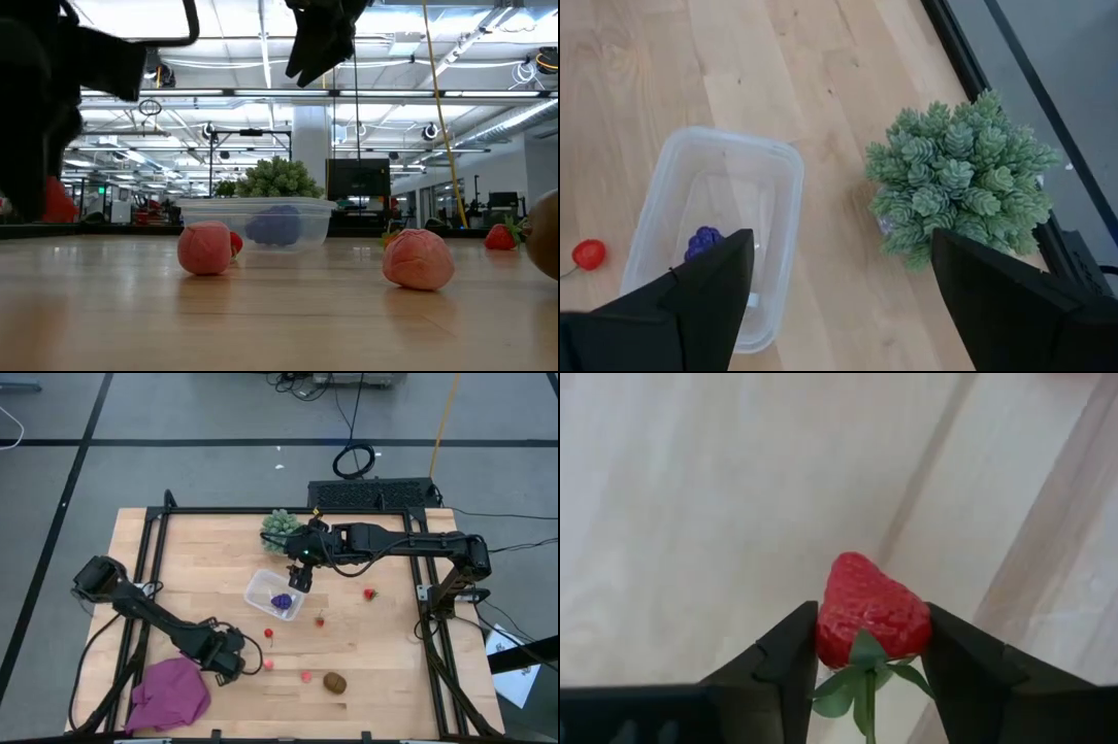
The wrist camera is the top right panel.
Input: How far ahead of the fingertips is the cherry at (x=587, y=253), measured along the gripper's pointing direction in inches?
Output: About 5.8 in.
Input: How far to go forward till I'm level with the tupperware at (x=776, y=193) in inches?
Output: About 8.7 in.
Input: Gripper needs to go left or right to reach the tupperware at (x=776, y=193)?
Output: Left.
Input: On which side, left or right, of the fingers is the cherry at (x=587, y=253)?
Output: Left.
